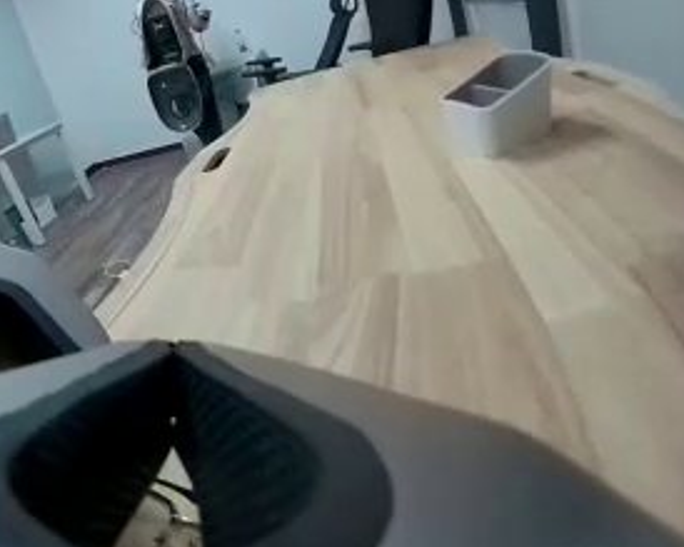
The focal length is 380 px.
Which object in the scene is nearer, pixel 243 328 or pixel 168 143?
pixel 243 328

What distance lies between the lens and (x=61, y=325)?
0.134m

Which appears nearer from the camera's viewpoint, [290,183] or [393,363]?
[393,363]

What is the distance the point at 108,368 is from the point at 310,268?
275 millimetres

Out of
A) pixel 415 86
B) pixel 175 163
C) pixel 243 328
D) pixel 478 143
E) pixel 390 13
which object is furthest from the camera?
pixel 175 163

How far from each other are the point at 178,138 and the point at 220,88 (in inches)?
36.81

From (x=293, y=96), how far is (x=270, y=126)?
267 mm

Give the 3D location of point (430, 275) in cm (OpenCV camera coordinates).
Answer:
(7.1, 0.3, 32.8)

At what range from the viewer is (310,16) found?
9.191ft

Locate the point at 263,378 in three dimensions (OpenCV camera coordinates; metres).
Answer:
(-0.019, 0.027, 0.099)

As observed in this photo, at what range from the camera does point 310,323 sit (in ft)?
1.001

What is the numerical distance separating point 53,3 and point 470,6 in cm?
375.1

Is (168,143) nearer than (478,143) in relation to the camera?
No

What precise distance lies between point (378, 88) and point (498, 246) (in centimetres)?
63.2

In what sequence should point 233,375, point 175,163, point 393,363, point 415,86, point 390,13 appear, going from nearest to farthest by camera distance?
point 233,375 < point 393,363 < point 415,86 < point 390,13 < point 175,163

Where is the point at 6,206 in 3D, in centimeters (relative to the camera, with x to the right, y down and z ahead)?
(-262.5, -39.3, 217.5)

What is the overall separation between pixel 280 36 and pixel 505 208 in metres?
3.229

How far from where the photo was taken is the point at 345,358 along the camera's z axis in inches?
10.83

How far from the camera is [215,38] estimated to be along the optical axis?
2.808m

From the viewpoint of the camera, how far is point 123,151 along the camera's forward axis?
337.5 cm

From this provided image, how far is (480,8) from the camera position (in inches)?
70.80

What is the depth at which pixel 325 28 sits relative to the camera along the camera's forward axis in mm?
2877

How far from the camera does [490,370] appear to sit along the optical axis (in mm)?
252
